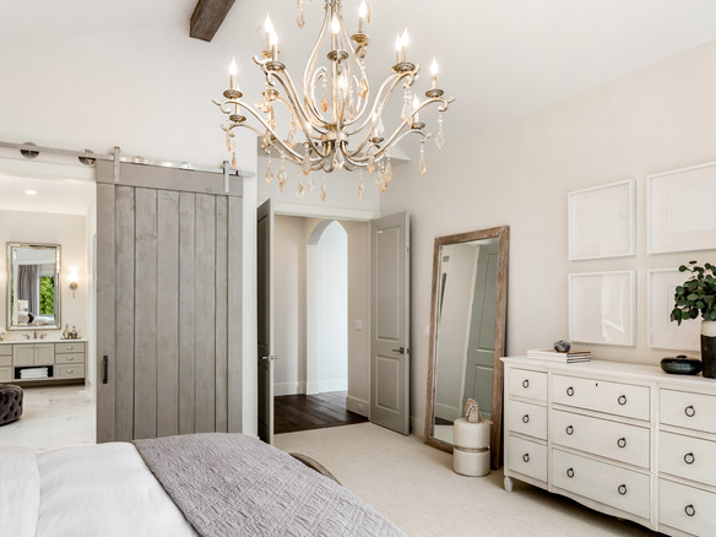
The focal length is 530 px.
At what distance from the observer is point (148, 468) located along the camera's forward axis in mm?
2071

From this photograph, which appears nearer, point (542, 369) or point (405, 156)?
point (542, 369)

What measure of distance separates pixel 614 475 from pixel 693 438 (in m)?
0.51

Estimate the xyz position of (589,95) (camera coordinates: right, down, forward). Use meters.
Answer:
(1.59, -1.19, 3.67)

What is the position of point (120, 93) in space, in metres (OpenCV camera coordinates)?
(-1.70, -1.25, 3.77)

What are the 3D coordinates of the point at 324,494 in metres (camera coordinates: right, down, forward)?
(-0.11, 0.73, 1.71)

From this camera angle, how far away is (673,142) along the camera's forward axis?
10.4 ft

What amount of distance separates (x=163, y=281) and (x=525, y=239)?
2.75 m

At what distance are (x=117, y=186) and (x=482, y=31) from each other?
272cm

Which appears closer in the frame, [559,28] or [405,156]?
[559,28]

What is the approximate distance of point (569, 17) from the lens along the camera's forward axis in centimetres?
319

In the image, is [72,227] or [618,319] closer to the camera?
[618,319]

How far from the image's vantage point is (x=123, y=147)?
3.76 meters

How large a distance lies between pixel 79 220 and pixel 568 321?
23.8 feet

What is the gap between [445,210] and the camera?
4944mm

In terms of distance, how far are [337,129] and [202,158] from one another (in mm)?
2155

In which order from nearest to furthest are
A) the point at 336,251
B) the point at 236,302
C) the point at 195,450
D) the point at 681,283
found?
the point at 195,450 → the point at 681,283 → the point at 236,302 → the point at 336,251

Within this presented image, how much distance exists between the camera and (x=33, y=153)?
3.45 metres

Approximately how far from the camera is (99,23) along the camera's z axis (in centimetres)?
355

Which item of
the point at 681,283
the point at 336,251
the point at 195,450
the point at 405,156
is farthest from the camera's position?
the point at 336,251

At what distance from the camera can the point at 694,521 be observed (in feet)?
8.53

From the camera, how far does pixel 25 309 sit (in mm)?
7749

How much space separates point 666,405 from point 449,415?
2184mm
